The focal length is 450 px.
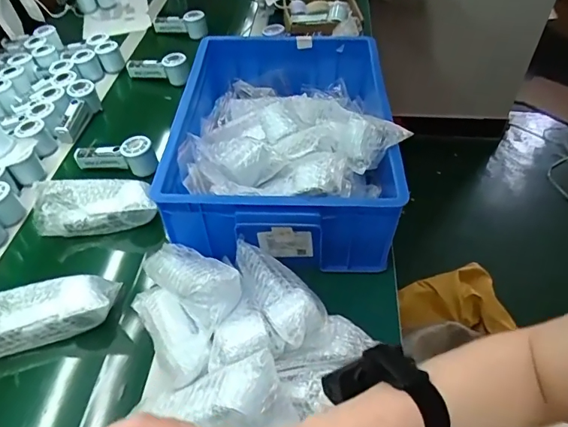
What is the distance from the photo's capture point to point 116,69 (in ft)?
3.571

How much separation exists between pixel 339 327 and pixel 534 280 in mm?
1663

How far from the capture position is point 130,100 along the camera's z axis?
1.166 meters

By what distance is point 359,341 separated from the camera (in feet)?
1.817

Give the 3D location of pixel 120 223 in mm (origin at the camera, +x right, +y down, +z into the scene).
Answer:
(-278, 17, 762)

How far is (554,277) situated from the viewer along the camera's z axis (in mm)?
1855

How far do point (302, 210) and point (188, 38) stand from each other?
0.845 m

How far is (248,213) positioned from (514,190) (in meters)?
1.573

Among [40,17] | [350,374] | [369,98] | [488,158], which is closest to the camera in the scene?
[350,374]

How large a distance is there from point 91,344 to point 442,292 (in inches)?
43.63

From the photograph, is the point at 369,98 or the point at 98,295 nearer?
the point at 98,295

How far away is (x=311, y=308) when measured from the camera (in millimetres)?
543

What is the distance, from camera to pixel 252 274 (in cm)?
59.8

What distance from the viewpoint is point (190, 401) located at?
1.596 ft

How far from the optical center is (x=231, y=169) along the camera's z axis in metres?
0.614

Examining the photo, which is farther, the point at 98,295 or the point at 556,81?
the point at 556,81

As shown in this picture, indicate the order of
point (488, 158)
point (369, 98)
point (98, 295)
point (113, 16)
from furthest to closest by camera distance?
point (488, 158), point (113, 16), point (369, 98), point (98, 295)

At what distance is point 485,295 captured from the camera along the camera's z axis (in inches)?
56.40

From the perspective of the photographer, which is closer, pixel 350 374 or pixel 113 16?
pixel 350 374

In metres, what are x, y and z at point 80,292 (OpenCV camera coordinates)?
(-0.281, 0.109, 0.619)

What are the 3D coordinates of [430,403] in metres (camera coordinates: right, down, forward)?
(0.098, 0.128, 0.302)

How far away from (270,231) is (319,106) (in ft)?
0.731

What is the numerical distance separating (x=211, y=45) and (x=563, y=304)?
1.782 metres
